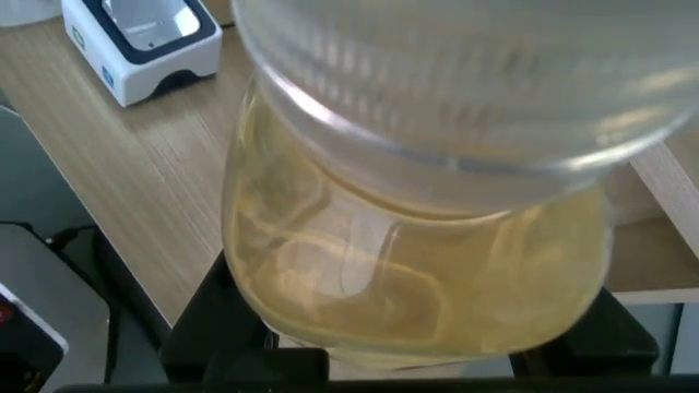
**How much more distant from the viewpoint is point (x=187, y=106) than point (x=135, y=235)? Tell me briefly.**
The range offset of point (x=187, y=106) beyond point (x=135, y=235) is 2.3 in.

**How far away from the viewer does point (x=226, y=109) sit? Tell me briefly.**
In this image, the depth of point (x=226, y=109) is roughly 16.0 in.

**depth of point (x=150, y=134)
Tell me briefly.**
From the viewpoint of this photo, point (x=150, y=134) is 14.2 in away.

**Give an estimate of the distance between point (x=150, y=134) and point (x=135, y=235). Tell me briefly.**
Point (x=150, y=134) and point (x=135, y=235) are 4.1 in apart.

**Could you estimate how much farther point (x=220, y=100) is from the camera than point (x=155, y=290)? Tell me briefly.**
Seen from the camera, point (x=220, y=100) lies further off than point (x=155, y=290) by about 3.4 in.

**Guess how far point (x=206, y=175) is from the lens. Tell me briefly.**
From where the picture was taken, point (x=206, y=175) is about 14.7 in away.

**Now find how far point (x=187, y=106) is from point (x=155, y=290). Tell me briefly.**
A string stretched from point (x=155, y=290) to point (x=187, y=106) would measure 7.6 in.

